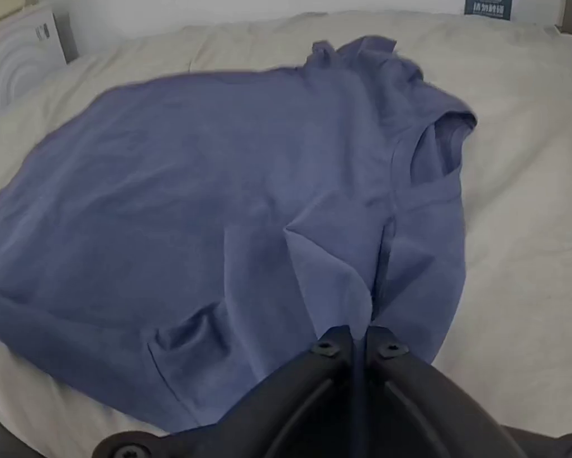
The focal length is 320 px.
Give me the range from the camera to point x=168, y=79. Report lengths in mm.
499 mm.
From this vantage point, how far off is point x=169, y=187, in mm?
287 mm.
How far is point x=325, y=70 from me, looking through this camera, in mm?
408 mm.
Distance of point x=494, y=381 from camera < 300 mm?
Yes.
